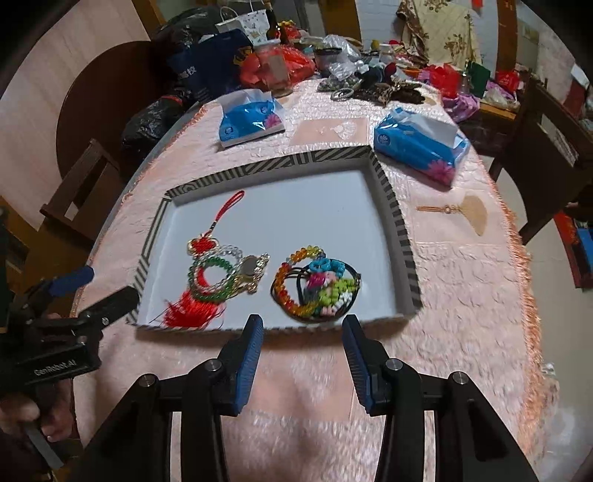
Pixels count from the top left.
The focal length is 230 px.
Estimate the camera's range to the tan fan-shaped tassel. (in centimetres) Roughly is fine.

23

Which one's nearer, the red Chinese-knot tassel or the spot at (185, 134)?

red Chinese-knot tassel

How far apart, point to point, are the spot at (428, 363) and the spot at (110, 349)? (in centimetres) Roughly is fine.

42

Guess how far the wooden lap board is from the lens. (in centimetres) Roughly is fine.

no wooden lap board visible

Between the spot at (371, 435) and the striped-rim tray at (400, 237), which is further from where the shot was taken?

striped-rim tray at (400, 237)

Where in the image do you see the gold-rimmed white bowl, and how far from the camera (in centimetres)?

gold-rimmed white bowl not visible

